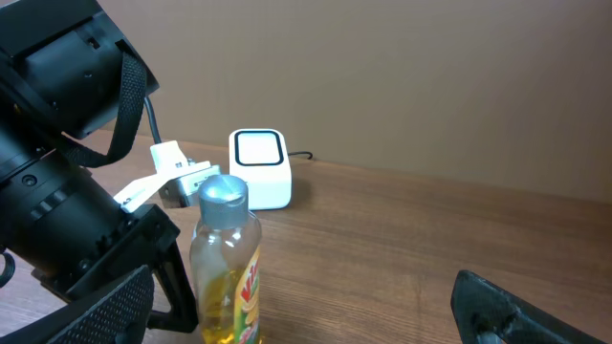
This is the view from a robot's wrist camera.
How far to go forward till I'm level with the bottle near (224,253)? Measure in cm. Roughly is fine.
8 cm
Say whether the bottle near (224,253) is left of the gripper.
Yes
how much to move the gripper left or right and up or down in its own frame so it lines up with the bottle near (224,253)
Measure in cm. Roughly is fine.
Left 5 cm, then down 6 cm
